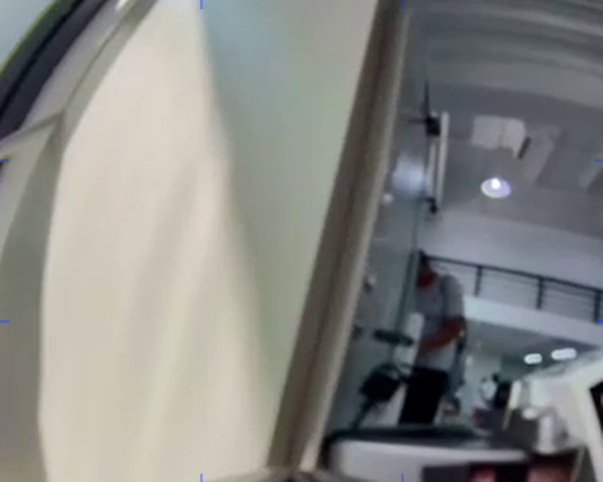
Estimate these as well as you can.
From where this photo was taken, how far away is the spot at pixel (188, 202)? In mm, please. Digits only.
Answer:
191
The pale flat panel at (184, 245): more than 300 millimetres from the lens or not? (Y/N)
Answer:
N
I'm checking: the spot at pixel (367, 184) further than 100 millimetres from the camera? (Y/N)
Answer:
Y
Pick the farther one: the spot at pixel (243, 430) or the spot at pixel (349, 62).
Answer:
spot at pixel (349, 62)
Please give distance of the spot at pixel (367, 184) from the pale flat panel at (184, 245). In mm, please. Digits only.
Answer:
111
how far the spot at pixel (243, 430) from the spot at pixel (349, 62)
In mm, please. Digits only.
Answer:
223
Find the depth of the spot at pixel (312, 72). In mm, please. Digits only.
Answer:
200
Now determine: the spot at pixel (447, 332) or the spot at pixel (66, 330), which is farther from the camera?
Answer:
spot at pixel (447, 332)
